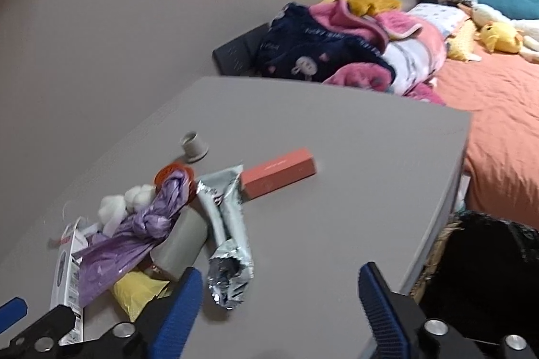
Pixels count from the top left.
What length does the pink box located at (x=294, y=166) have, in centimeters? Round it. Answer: 7 cm
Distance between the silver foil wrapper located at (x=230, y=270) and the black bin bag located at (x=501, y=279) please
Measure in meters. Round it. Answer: 0.33 m
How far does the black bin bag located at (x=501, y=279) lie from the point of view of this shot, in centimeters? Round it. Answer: 28 cm
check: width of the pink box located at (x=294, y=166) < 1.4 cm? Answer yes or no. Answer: No
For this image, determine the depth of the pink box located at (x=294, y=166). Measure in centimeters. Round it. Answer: 26 cm
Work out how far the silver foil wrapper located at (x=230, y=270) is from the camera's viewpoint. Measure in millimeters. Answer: 183 mm
